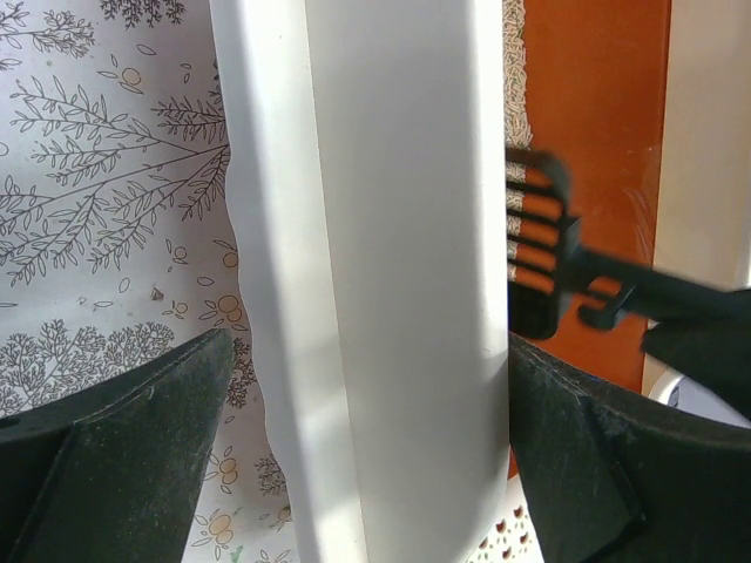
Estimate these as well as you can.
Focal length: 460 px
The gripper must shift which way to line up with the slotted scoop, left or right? right
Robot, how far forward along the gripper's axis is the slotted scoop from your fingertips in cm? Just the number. 6.0
